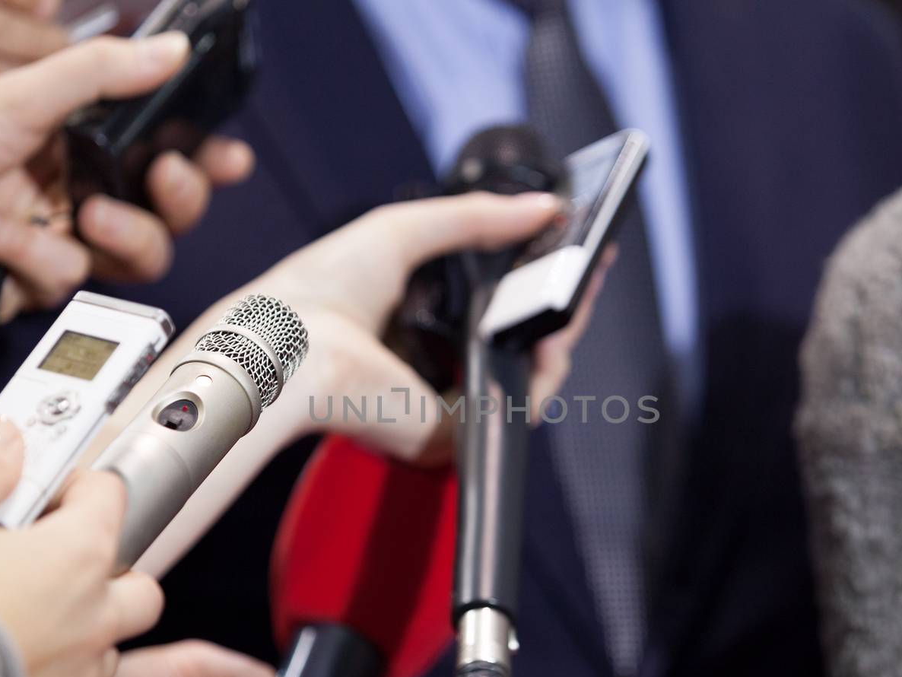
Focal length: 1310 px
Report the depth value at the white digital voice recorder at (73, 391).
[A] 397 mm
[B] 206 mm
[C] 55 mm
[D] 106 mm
[A]
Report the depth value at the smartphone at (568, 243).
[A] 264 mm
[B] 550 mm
[B]
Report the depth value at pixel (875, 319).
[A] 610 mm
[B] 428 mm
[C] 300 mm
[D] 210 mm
[A]
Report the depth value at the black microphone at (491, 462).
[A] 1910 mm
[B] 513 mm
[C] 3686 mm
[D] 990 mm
[B]
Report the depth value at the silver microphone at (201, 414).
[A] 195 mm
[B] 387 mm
[B]
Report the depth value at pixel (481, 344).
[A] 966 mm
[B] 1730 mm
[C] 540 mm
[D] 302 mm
[C]
